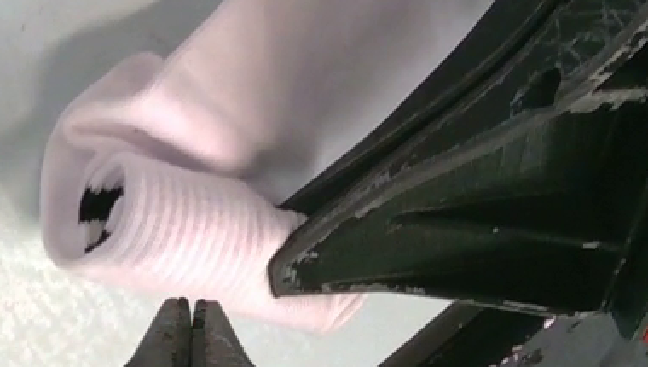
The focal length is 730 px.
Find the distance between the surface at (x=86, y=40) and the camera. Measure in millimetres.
174mm
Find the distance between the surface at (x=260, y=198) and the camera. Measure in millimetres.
188mm
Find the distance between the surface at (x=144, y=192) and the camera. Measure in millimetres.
162mm
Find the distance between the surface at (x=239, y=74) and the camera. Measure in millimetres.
197mm
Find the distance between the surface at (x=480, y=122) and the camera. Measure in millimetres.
162mm
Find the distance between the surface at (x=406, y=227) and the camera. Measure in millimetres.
181mm
